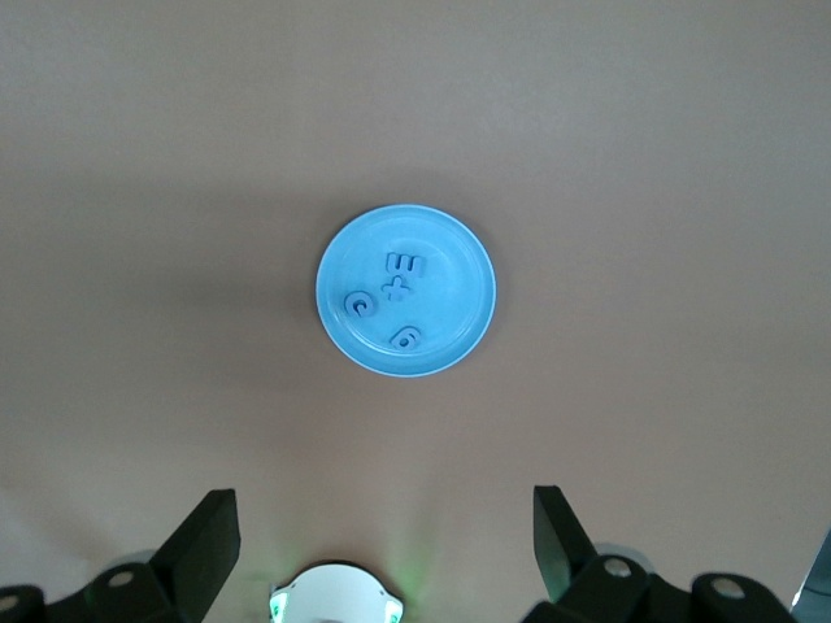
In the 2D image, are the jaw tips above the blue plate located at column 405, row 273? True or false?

false

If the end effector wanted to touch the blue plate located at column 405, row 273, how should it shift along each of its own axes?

right 0.1 cm, then up 5.8 cm, then forward 40.6 cm

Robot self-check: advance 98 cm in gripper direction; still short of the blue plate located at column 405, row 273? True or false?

false

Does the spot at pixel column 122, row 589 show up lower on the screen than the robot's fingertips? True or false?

true

